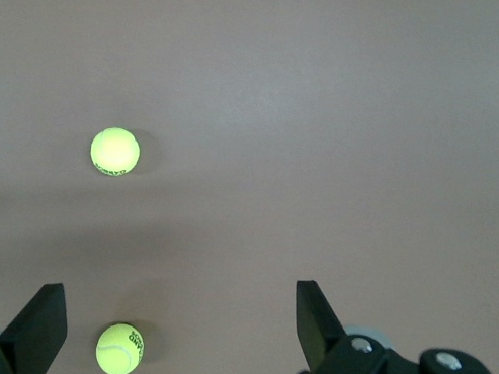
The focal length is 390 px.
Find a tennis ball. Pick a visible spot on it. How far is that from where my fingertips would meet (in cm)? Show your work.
Where the fingertips would meet: at (181, 288), depth: about 16.4 cm
Tennis ball: at (119, 347), depth: about 53.9 cm
Ahead = object depth - fingertip depth = 53.9 - 16.4 = 37.5 cm
Right of the fingertips: about -10.9 cm
Down from the fingertips: about 21.9 cm
Total distance = sqrt(ahead^2 + right^2 + down^2) = sqrt(37.5^2 + (-10.9)^2 + 21.9^2) = 44.8 cm
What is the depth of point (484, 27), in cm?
60.4
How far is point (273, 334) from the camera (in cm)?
60.6
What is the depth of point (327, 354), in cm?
11.1
